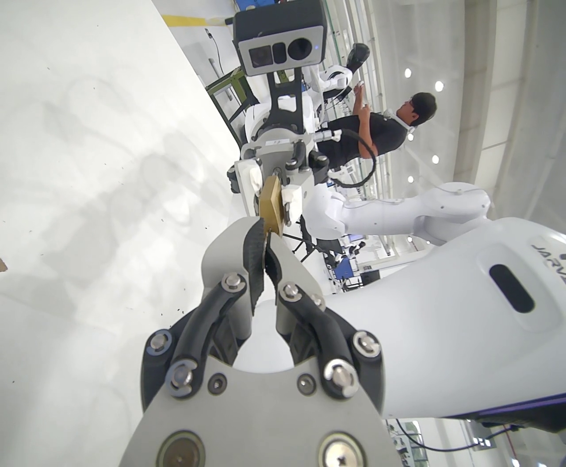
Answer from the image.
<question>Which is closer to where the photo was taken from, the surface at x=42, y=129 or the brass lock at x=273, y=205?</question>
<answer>brass lock at x=273, y=205</answer>
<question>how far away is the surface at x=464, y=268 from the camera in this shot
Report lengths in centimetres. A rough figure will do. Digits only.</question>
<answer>30</answer>
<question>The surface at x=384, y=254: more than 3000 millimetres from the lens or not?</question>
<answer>yes</answer>
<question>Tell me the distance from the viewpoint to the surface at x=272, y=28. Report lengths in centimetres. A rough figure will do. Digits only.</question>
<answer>15</answer>
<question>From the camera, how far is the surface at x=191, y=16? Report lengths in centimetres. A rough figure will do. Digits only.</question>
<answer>243</answer>
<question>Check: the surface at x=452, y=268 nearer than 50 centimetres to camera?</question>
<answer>yes</answer>
